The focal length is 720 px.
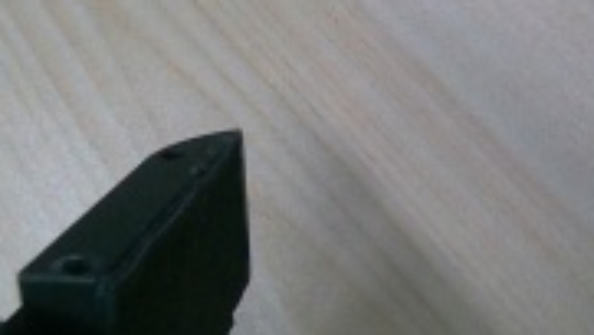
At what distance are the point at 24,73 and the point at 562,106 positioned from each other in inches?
4.14

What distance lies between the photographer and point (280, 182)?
13.0 cm

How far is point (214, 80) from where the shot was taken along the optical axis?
14.0cm

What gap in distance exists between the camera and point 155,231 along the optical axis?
0.240ft

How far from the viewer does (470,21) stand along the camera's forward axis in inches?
5.01

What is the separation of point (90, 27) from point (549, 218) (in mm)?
98

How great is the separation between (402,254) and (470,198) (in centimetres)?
1.5

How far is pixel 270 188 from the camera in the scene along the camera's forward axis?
13.1 cm

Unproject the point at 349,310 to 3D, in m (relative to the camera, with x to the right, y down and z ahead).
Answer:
(0.009, 0.023, 0.120)

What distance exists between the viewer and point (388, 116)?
127mm

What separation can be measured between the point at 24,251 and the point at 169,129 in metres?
0.033

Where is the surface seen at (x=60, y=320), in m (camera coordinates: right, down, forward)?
(-0.019, 0.013, 0.067)

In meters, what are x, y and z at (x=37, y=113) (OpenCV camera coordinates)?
(-0.049, -0.011, 0.150)

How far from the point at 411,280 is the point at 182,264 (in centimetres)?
5.1

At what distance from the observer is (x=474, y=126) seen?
12.2 centimetres

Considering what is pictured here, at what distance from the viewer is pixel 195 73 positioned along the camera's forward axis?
14.2 cm

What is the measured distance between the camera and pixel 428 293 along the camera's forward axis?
11.7cm
